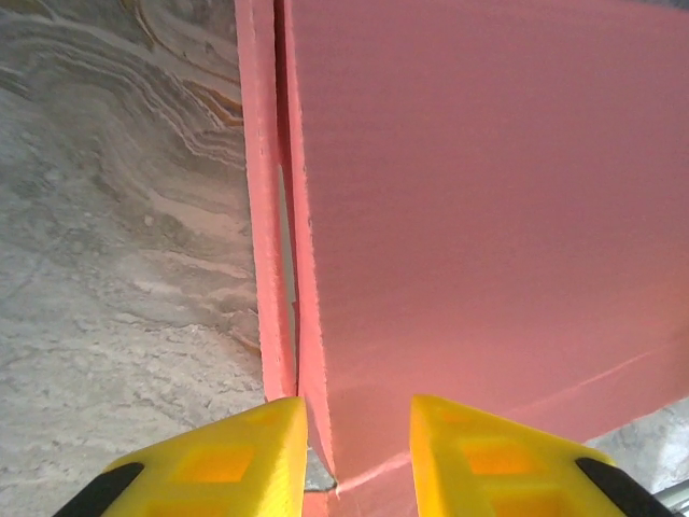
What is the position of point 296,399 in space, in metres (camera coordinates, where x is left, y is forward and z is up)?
(0.011, 0.087, -0.029)

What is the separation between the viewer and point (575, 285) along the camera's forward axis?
17.6 centimetres

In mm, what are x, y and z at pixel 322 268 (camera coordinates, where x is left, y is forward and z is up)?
(8, 123, -3)

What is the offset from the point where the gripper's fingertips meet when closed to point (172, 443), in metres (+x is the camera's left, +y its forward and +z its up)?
(0.031, -0.023, 0.004)

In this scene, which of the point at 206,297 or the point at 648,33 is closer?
the point at 206,297

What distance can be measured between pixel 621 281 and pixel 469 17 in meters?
0.135

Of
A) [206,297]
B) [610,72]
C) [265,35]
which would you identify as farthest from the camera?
[610,72]

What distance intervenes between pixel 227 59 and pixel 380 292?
8.1cm

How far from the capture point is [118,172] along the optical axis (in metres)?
0.112

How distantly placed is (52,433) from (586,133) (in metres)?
0.213

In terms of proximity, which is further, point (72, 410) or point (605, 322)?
point (605, 322)

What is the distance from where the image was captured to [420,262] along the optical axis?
0.457 ft

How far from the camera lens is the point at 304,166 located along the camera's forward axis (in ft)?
0.380

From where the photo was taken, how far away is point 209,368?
143 mm

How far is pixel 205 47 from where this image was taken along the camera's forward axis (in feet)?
0.368

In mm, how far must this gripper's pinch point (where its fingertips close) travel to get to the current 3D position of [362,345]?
40

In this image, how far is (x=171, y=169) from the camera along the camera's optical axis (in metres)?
0.118

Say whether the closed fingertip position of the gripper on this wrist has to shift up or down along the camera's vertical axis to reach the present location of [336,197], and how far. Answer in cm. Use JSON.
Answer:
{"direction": "up", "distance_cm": 5.3}

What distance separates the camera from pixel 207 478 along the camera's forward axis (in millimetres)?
70

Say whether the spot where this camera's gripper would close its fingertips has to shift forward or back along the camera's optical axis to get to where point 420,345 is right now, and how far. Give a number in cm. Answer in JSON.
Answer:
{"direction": "forward", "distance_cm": 5.0}

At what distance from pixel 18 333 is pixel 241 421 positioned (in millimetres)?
80

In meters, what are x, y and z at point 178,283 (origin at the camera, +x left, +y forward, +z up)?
(0.053, 0.129, -0.008)

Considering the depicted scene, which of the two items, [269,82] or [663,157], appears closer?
[269,82]

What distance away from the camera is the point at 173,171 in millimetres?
119

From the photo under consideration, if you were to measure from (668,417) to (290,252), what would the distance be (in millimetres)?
382

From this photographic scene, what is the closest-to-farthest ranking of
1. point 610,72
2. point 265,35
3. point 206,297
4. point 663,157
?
1. point 265,35
2. point 206,297
3. point 610,72
4. point 663,157
